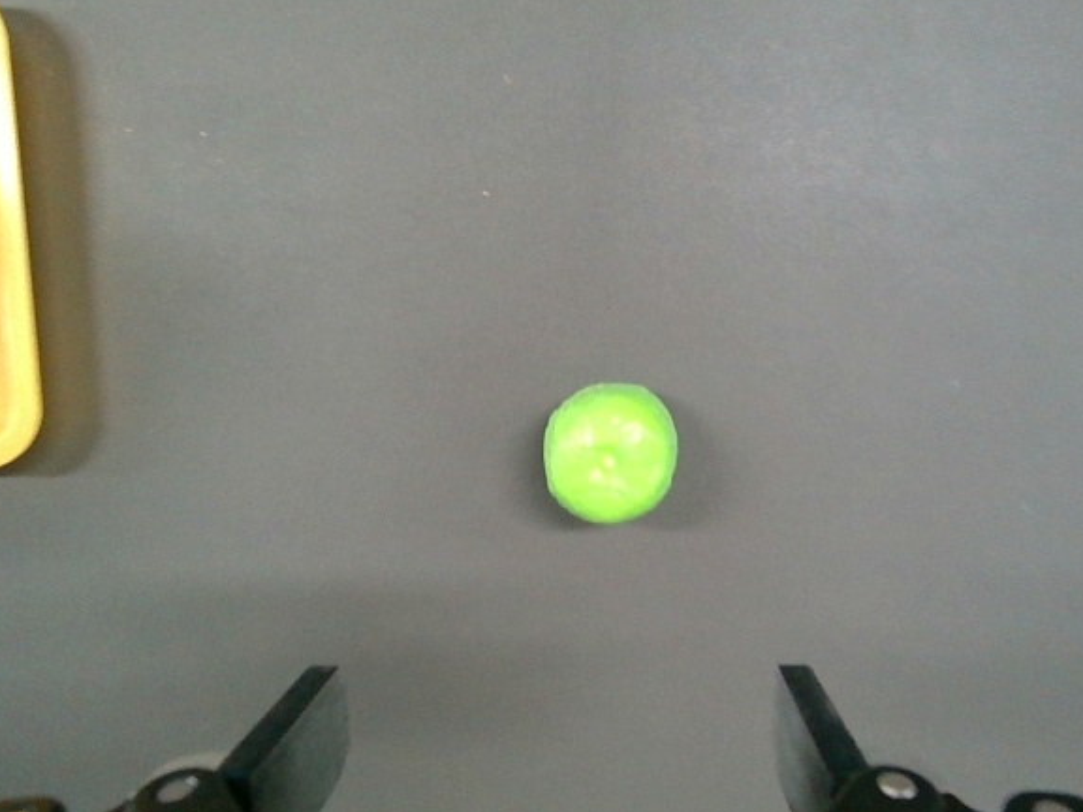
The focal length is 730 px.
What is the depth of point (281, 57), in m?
0.407
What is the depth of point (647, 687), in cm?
44.7
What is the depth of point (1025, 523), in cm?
43.3
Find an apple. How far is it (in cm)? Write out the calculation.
Position in the image: (608, 453)
Edges: (610, 384), (610, 523)
Apparent span = 523 − 384 = 139 px
Physical span ≈ 7.2 cm
Distance = focal length × physical span / apparent span = 730 × 7.2 / 139 = 37.8 cm
